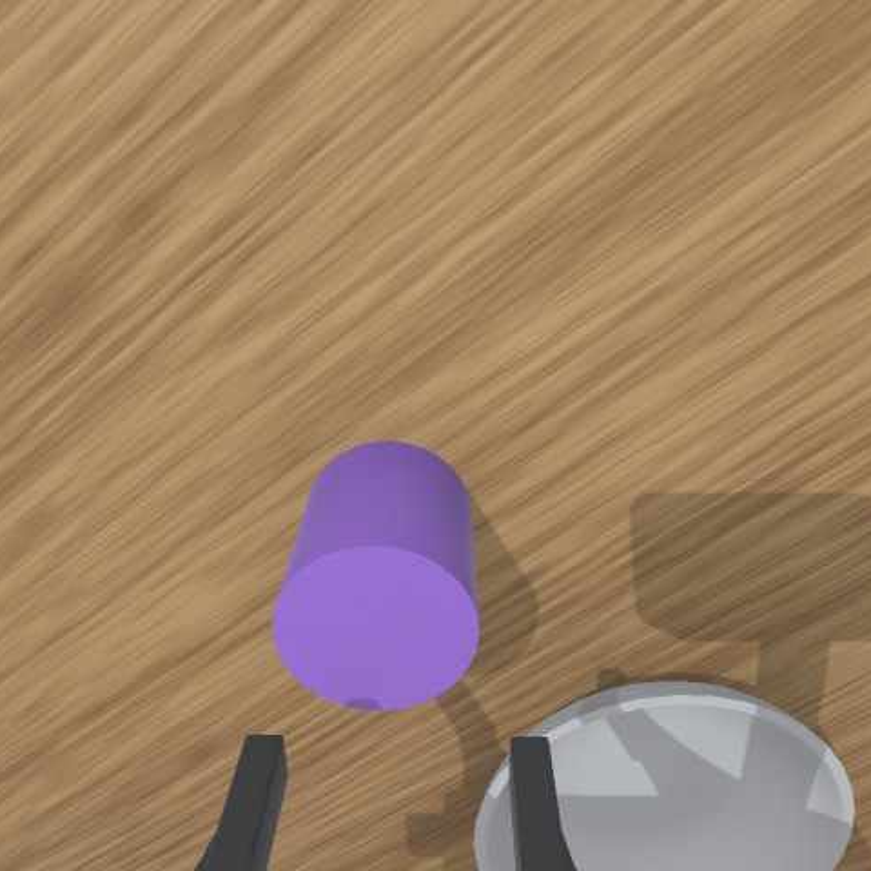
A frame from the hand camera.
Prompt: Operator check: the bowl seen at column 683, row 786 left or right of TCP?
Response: Right.

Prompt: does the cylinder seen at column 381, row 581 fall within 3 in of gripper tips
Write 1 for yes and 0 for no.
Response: 1

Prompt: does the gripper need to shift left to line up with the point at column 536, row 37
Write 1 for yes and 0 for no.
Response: 0

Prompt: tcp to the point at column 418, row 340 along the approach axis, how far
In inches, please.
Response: 2.9 in.

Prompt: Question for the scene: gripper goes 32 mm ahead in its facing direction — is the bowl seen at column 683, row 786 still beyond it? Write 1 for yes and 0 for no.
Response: 1

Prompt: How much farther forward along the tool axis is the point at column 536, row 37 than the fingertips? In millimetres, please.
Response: 75 mm.

